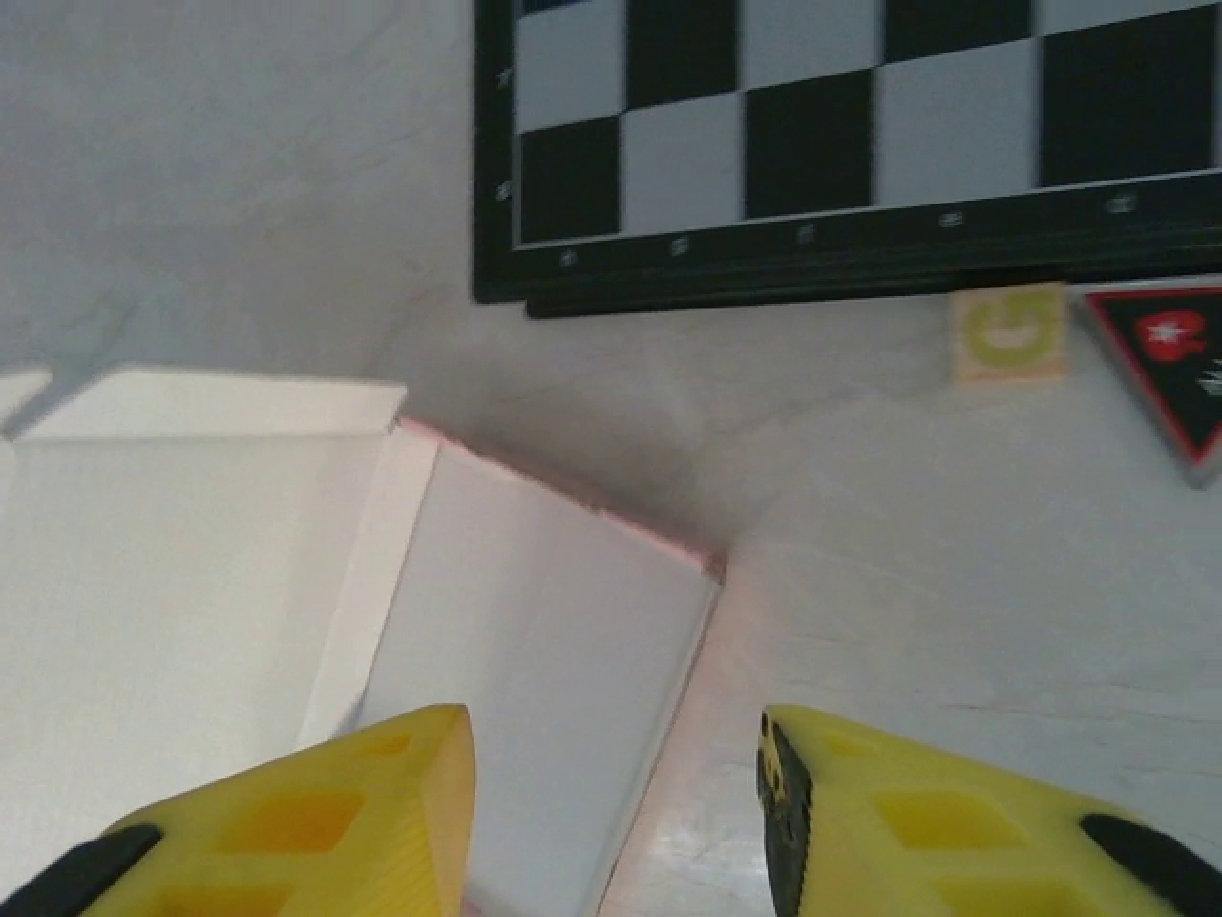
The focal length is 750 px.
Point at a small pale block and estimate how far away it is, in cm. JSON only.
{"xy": [1012, 329], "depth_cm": 22.4}
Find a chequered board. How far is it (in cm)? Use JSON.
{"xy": [673, 115], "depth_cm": 23.9}
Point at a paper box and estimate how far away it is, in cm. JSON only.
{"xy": [252, 568], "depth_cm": 25.8}
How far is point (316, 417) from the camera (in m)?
0.254
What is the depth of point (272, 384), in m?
0.225
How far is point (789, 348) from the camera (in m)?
0.266
